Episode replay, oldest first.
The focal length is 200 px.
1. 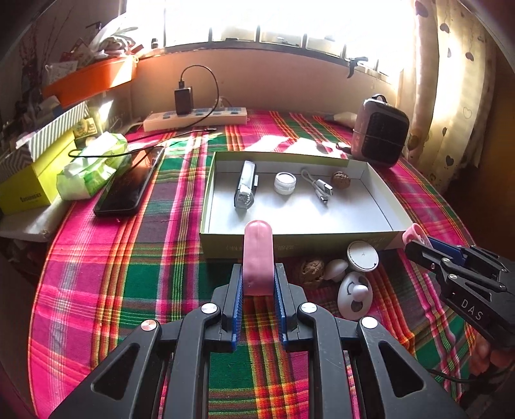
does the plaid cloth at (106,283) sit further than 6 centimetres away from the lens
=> yes
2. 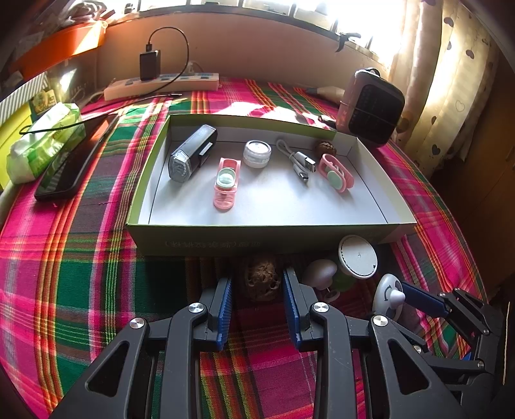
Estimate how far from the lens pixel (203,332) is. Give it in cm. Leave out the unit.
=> 6.9
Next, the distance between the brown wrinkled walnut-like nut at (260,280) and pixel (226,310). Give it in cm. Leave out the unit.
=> 3.0
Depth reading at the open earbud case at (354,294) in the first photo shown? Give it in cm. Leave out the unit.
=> 14.3
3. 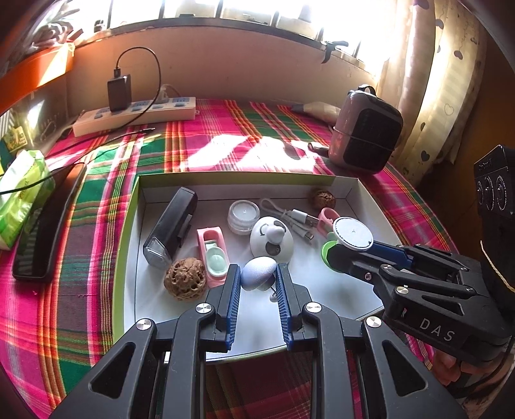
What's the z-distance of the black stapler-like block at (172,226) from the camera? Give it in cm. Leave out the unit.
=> 13.4
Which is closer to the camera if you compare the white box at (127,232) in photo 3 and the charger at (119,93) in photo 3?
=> white box
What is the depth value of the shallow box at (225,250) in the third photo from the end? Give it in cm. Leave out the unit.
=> 17.1
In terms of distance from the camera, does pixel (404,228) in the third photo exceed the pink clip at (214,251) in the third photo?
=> yes
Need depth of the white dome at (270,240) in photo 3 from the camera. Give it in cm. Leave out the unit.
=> 15.0
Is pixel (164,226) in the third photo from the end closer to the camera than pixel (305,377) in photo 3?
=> no
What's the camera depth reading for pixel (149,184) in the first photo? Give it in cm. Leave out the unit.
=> 25.4
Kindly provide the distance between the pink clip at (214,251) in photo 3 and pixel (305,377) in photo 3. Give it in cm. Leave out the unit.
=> 11.4
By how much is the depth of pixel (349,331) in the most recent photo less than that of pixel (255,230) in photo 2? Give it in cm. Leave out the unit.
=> 4.7
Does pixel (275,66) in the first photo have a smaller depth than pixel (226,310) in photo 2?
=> no
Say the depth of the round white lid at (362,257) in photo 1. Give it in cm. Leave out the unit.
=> 15.9
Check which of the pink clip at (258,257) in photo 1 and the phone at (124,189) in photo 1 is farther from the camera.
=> phone
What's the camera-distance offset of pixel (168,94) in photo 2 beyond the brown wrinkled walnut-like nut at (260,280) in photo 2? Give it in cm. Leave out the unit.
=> 19.0
